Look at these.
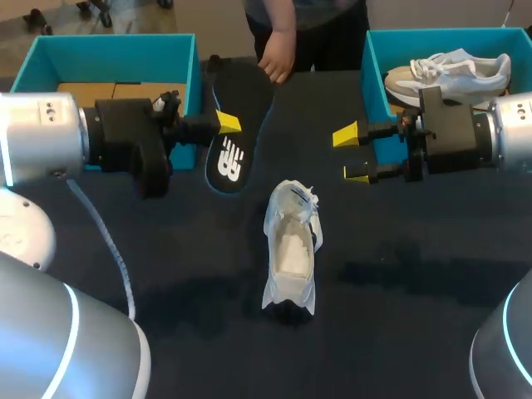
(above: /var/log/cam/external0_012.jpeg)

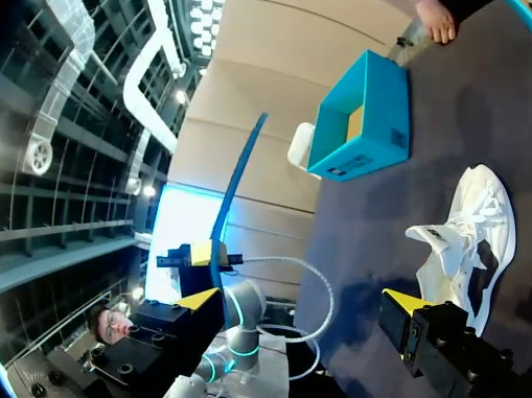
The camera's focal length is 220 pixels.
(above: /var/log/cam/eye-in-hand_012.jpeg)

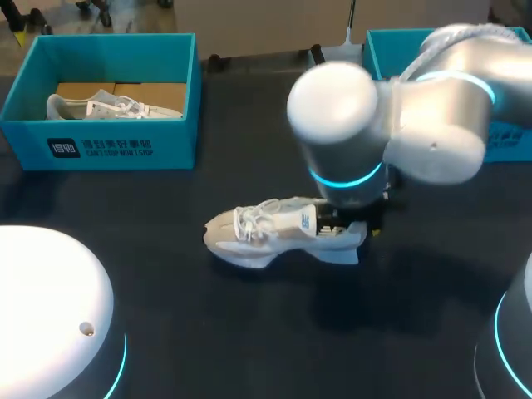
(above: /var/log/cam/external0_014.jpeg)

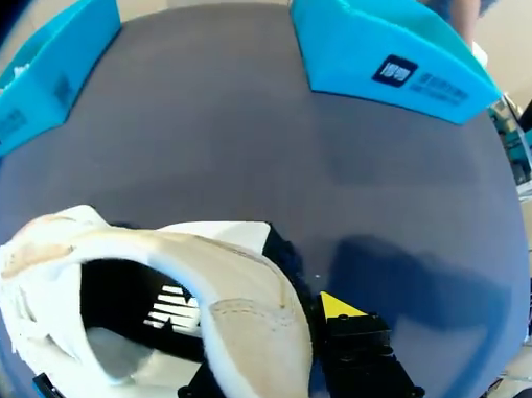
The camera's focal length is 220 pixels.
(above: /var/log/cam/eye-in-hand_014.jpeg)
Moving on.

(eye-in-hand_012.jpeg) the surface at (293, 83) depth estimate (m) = 2.17
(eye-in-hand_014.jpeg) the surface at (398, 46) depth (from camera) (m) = 0.18
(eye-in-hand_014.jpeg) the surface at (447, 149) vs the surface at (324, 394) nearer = surface at (324, 394)
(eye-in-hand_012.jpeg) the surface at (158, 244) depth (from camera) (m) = 1.74
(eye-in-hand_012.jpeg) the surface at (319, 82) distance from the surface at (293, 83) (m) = 0.32
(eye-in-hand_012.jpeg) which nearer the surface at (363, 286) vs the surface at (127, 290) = surface at (363, 286)
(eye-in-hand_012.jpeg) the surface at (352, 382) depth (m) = 0.39
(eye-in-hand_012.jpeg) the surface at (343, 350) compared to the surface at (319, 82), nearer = surface at (343, 350)
